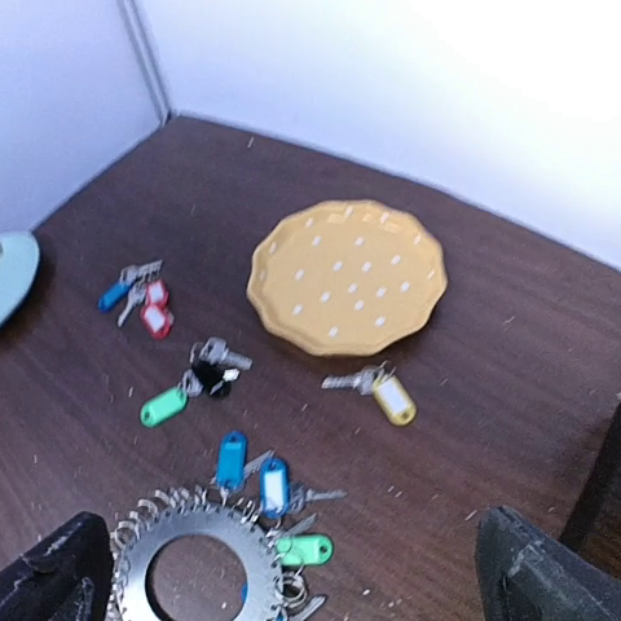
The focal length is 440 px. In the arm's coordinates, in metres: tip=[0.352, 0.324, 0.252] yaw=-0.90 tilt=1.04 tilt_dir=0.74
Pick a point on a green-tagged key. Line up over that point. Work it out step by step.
Green-tagged key: pixel (308, 549)
Where the gripper would land: (333, 571)
Offset right in the image ~ -0.019 m
Offset up in the image ~ 0.019 m
Image right, in the arm's axes = (cos(yaw), sin(yaw)) = (cos(-0.90), sin(-0.90)) = (0.622, -0.783)
Image up, in the arm's axes = (-sin(yaw), cos(yaw)) = (0.783, 0.622)
Move = offset right * image right + offset up * image up = -0.019 * (0.622, -0.783) + 0.019 * (0.783, 0.622) = (0.003, 0.027) m
Goal = tip + move = (0.352, 0.324) + (0.003, 0.027) = (0.355, 0.351) m
Length of the move = sqrt(0.003**2 + 0.027**2) = 0.027 m
Lined up to begin with (within 0.02 m)? 0.027 >= 0.02, so no
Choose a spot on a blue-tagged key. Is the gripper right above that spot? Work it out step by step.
Blue-tagged key: pixel (273, 471)
Where the gripper would land: (333, 571)
Offset right in the image ~ -0.045 m
Offset up in the image ~ 0.084 m
Image right, in the arm's axes = (cos(yaw), sin(yaw)) = (cos(-0.90), sin(-0.90)) = (0.622, -0.783)
Image up, in the arm's axes = (-sin(yaw), cos(yaw)) = (0.783, 0.622)
Move = offset right * image right + offset up * image up = -0.045 * (0.622, -0.783) + 0.084 * (0.783, 0.622) = (0.038, 0.087) m
Goal = tip + move = (0.352, 0.324) + (0.038, 0.087) = (0.390, 0.411) m
Length of the move = sqrt(0.038**2 + 0.087**2) = 0.095 m
Lined up (within 0.02 m)? 0.095 >= 0.02, so no
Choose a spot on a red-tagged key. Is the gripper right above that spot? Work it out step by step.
Red-tagged key: pixel (158, 320)
Where the gripper would land: (333, 571)
Offset right in the image ~ -0.169 m
Offset up in the image ~ 0.247 m
Image right, in the arm's axes = (cos(yaw), sin(yaw)) = (cos(-0.90), sin(-0.90)) = (0.622, -0.783)
Image up, in the arm's axes = (-sin(yaw), cos(yaw)) = (0.783, 0.622)
Move = offset right * image right + offset up * image up = -0.169 * (0.622, -0.783) + 0.247 * (0.783, 0.622) = (0.088, 0.286) m
Goal = tip + move = (0.352, 0.324) + (0.088, 0.286) = (0.440, 0.610) m
Length of the move = sqrt(0.088**2 + 0.286**2) = 0.299 m
Lined up (within 0.02 m)? 0.299 >= 0.02, so no
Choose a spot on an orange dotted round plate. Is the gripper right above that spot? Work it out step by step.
Orange dotted round plate: pixel (348, 277)
Where the gripper would land: (333, 571)
Offset right in the image ~ 0.031 m
Offset up in the image ~ 0.274 m
Image right, in the arm's axes = (cos(yaw), sin(yaw)) = (cos(-0.90), sin(-0.90)) = (0.622, -0.783)
Image up, in the arm's axes = (-sin(yaw), cos(yaw)) = (0.783, 0.622)
Move = offset right * image right + offset up * image up = 0.031 * (0.622, -0.783) + 0.274 * (0.783, 0.622) = (0.234, 0.146) m
Goal = tip + move = (0.352, 0.324) + (0.234, 0.146) = (0.586, 0.470) m
Length of the move = sqrt(0.234**2 + 0.146**2) = 0.276 m
Lined up (within 0.02 m)? 0.276 >= 0.02, so no
